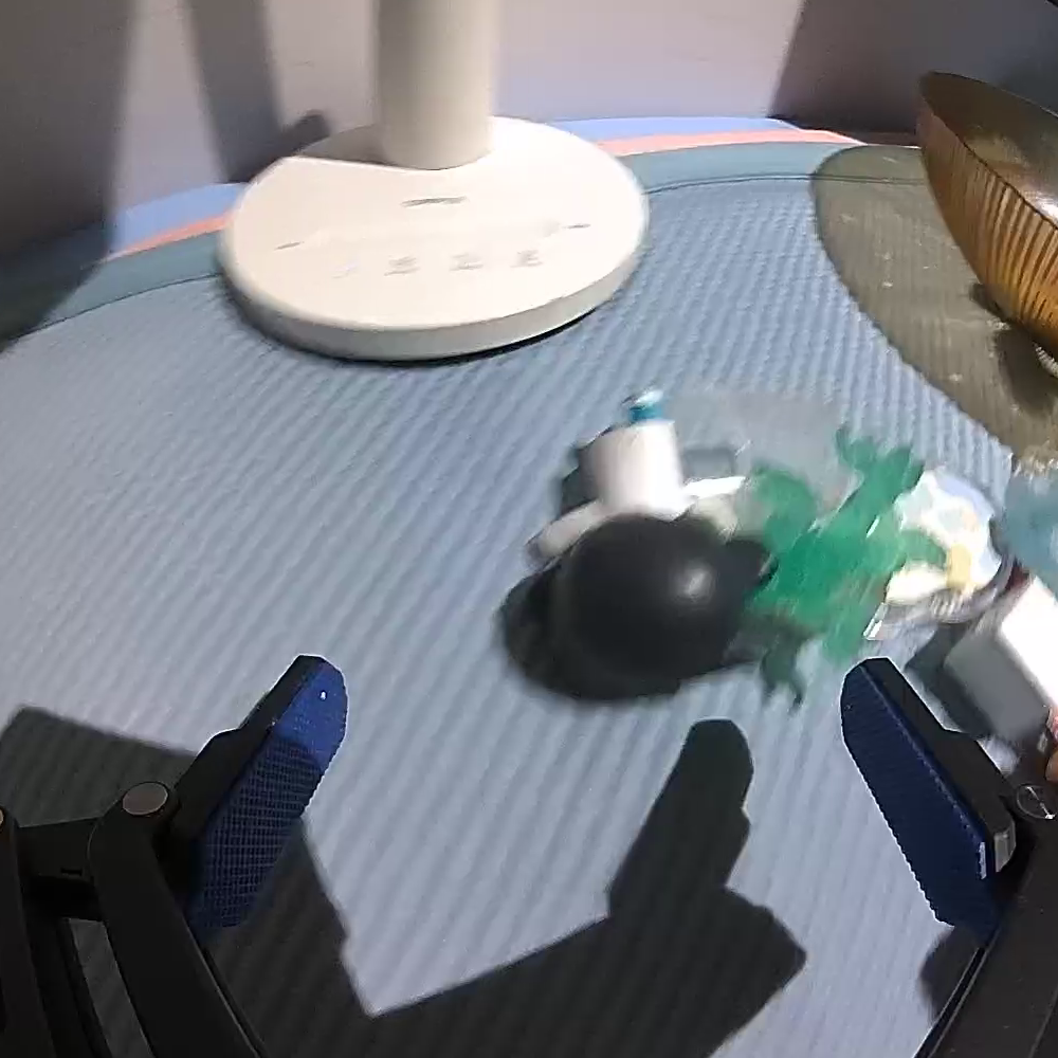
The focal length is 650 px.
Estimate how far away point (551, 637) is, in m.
0.144
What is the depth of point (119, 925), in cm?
4.2
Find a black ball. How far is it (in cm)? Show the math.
Position in the image: (651, 595)
Edges: (558, 564), (740, 622)
Span in the image = √((740 − 558)² + (622 − 564)²) = 191 px
Real span ≈ 3.7 cm
Depth = focal length × real span ÷ span in the image = 650 × 3.7 ÷ 191 = 12.6 cm
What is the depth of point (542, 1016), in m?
0.095
